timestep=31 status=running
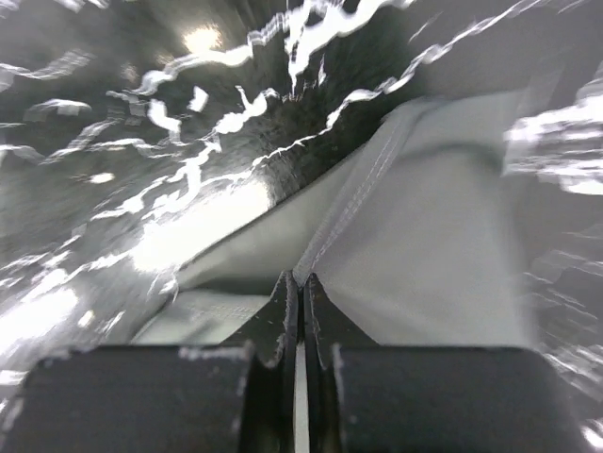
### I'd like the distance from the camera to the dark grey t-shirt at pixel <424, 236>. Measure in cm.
20.9

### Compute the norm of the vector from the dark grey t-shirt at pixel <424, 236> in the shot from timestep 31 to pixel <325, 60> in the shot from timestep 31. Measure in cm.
10.8

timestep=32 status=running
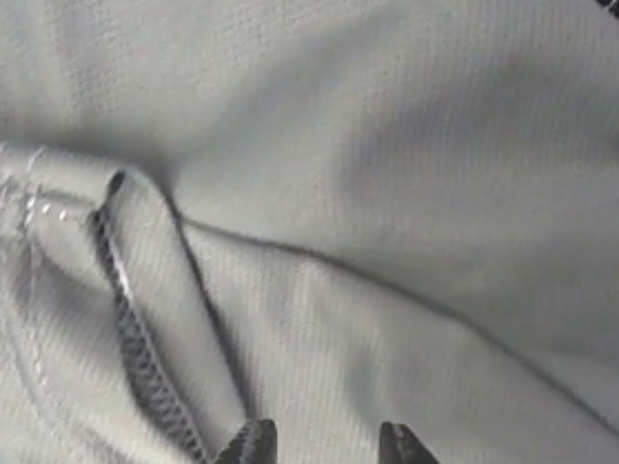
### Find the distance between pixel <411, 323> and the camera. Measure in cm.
17.5

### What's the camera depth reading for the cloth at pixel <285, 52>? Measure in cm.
16.4

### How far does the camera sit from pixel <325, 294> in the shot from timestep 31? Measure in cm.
11.4

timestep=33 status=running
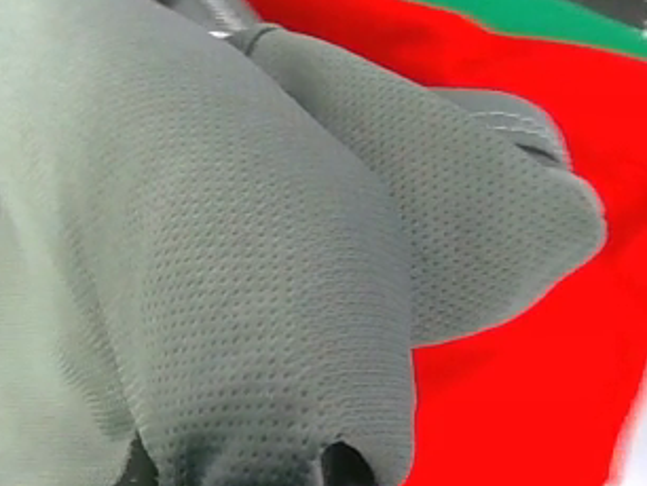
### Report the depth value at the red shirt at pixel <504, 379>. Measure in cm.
28.6

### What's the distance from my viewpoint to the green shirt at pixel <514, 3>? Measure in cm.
34.7

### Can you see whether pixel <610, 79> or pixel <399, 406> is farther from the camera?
pixel <610, 79>

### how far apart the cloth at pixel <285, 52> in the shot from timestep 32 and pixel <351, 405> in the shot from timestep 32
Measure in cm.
7.1

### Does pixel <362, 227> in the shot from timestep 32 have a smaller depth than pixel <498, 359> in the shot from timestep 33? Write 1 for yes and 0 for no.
1

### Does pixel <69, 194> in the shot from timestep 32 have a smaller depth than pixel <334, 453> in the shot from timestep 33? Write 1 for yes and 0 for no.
0

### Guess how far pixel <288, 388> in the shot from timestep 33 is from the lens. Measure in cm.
9.4

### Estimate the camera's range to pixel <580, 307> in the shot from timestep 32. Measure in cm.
17.1

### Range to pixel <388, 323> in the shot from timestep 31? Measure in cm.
22.7

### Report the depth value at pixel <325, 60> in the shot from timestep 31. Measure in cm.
18.1

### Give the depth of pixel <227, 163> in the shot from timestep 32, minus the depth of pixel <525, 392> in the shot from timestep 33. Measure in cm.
-11.8

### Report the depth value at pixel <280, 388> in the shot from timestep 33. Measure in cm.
9.4

